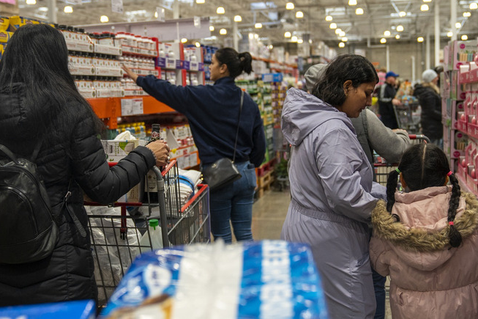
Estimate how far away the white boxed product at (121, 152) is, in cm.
261.5
